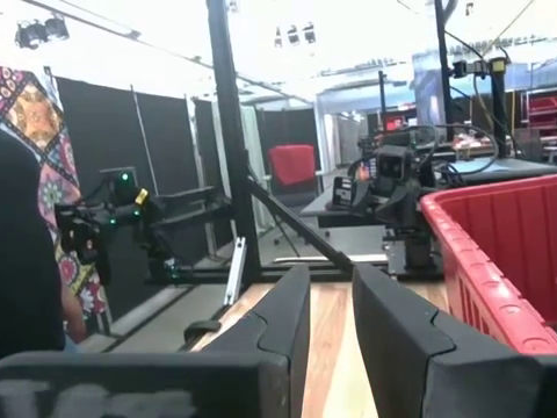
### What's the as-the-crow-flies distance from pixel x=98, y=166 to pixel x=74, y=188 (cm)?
approx. 29 centimetres

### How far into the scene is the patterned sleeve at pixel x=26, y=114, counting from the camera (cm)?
approx. 229 centimetres

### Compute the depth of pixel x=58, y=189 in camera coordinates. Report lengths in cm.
approx. 243 centimetres

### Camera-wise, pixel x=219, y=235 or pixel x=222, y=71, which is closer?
pixel x=222, y=71

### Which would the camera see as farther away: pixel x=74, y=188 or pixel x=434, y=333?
pixel x=74, y=188

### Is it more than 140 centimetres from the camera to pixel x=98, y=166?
yes

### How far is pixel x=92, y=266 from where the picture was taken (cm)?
approx. 269 centimetres

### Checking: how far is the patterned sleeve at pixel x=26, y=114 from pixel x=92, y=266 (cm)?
approx. 107 centimetres

